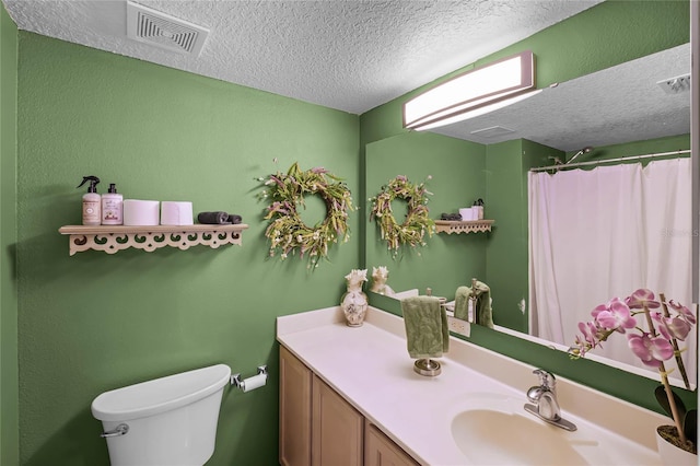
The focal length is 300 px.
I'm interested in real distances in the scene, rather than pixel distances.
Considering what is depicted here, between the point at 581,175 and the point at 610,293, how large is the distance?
0.42 metres

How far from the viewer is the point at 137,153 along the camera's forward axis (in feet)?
4.48

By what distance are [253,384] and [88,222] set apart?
1.05 metres

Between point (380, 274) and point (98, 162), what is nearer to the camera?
point (98, 162)

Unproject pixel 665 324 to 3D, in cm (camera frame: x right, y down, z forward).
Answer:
(87, 25, 82)

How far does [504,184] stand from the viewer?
130cm

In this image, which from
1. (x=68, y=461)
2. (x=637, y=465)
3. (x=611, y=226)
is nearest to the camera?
(x=637, y=465)

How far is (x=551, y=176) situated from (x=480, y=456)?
3.38 ft

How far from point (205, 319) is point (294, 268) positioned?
55cm

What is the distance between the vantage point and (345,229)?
6.31 feet

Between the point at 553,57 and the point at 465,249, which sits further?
the point at 465,249

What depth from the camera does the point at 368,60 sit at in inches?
54.4

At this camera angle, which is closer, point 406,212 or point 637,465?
point 637,465

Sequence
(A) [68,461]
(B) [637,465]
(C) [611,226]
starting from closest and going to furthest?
(B) [637,465] < (C) [611,226] < (A) [68,461]

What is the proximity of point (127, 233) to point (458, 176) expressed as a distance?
5.04 feet

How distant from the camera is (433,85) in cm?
156

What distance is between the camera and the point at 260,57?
1.36 metres

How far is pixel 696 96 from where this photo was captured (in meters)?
0.50

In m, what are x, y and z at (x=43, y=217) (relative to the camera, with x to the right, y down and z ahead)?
(-1.24, -0.06, 1.20)

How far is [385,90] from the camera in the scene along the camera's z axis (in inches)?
66.7

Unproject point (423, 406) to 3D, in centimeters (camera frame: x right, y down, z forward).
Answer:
(27, 63, 107)

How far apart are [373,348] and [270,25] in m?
1.54

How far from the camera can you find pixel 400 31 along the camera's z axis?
3.86 feet
